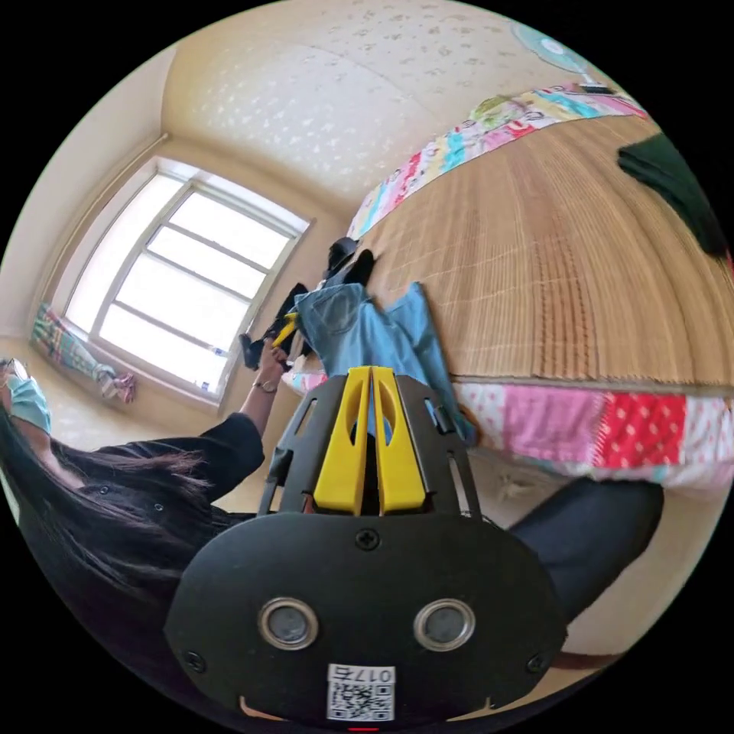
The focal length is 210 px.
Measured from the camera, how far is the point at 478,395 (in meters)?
0.241

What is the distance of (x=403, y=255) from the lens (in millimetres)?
567

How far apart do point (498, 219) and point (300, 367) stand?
2.851ft

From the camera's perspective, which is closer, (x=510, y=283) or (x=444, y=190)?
(x=510, y=283)

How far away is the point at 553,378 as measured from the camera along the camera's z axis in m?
0.176

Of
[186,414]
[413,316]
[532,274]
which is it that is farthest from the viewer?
[186,414]

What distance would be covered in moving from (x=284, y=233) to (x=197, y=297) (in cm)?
103.2

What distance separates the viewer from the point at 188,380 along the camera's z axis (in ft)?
4.554

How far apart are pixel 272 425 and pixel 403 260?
5.208 feet

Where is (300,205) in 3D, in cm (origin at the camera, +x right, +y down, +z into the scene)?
(-65.3, -163.3, 159.0)

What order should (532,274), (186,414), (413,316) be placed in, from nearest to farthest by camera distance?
(532,274) < (413,316) < (186,414)

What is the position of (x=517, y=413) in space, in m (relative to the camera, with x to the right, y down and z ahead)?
(0.161, 0.038, 0.199)

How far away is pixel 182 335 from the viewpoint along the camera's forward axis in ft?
4.441

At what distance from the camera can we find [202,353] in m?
1.464

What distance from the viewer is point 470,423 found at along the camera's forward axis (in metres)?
0.243

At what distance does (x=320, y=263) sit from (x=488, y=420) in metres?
1.948

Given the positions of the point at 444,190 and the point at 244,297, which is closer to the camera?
the point at 444,190

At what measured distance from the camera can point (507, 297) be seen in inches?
10.10

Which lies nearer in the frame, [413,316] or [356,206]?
[413,316]

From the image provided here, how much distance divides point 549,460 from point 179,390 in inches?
79.26

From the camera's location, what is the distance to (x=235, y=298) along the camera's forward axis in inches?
61.69

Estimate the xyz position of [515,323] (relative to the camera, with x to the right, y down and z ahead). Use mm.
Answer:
(189, -70, 234)

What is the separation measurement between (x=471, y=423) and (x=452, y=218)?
511 millimetres
